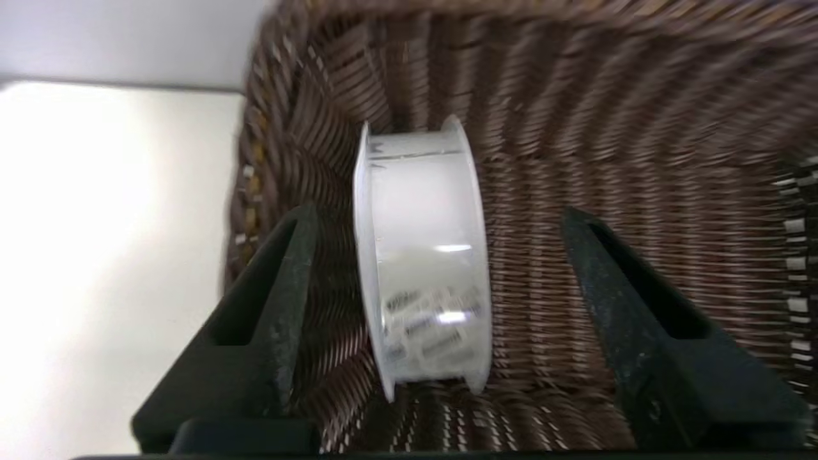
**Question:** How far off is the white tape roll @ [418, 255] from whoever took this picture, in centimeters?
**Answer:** around 12.6 cm

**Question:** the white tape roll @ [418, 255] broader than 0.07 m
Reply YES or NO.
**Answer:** NO

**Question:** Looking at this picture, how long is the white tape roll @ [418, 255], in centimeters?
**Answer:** around 8.7 cm

